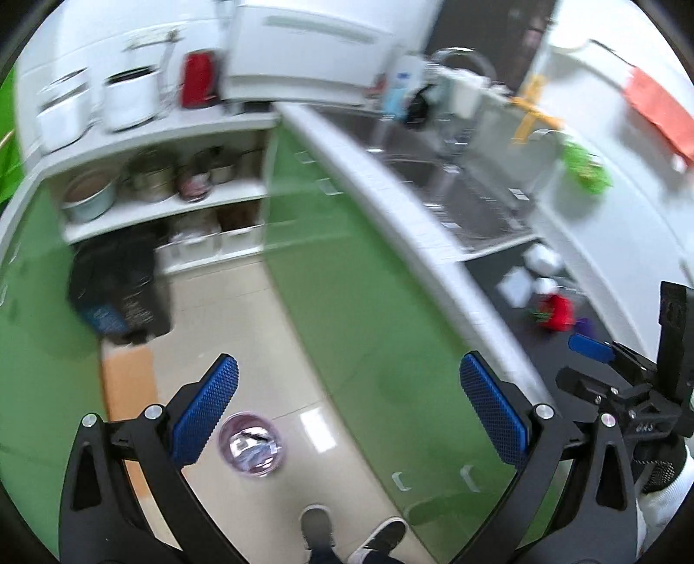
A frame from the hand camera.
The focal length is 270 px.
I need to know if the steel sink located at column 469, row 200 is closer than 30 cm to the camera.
No.
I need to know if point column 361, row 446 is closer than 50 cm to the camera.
No.
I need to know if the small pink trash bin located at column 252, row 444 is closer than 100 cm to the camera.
Yes.
